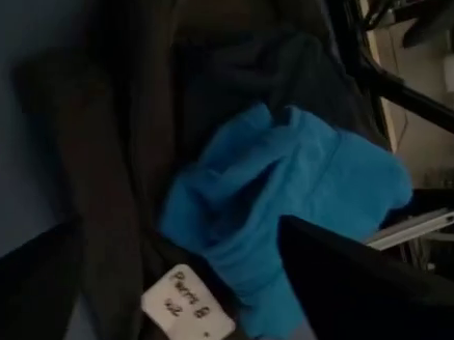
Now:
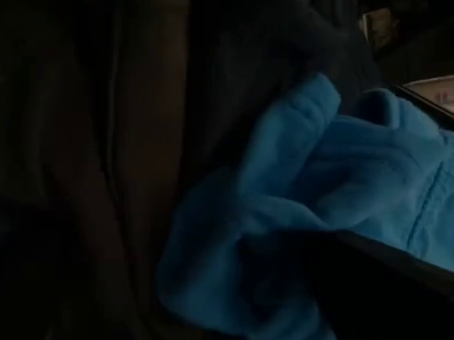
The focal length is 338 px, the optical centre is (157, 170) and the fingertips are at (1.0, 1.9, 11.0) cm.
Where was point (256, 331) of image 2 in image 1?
[207, 250]
